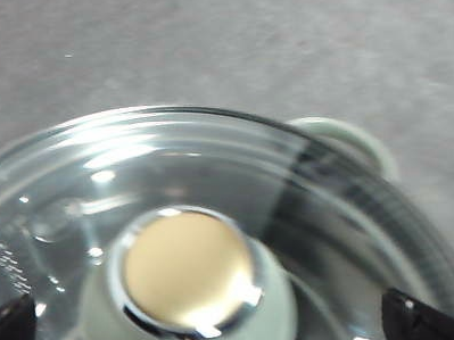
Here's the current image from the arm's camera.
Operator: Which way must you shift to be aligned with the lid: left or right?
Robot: Compared with the jaws, the lid is off to the left.
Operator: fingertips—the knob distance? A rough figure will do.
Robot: Measured from the fingertips, the knob is 23 millimetres away.
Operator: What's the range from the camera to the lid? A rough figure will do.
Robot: The picture puts the lid at a depth of 244 millimetres.
